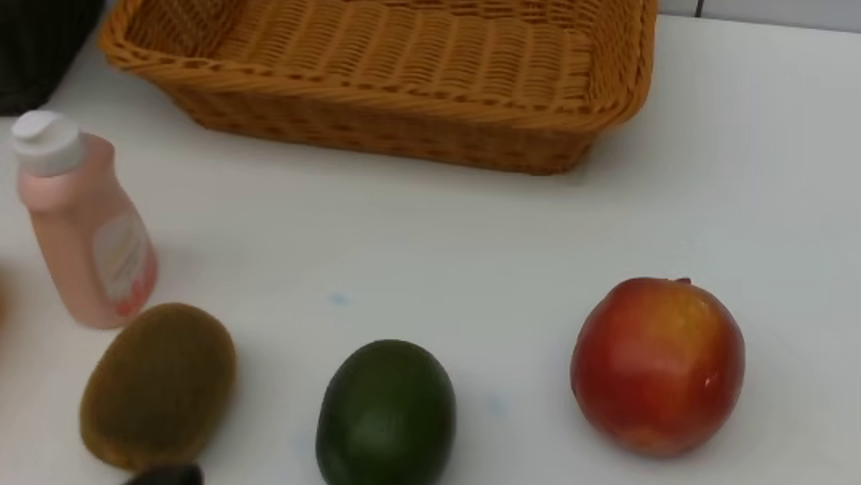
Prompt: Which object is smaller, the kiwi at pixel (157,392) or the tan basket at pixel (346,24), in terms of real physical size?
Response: the kiwi

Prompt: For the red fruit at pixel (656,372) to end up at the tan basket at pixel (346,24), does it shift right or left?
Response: left

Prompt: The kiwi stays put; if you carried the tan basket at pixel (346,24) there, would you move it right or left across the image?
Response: left

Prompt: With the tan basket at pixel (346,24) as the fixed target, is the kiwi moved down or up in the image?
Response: up

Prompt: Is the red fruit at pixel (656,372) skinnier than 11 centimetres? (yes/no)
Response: yes

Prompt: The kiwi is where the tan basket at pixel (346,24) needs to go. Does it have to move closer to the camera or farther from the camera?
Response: closer

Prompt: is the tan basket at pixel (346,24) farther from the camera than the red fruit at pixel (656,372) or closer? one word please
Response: farther

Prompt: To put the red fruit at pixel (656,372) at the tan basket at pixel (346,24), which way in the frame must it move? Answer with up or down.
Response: up

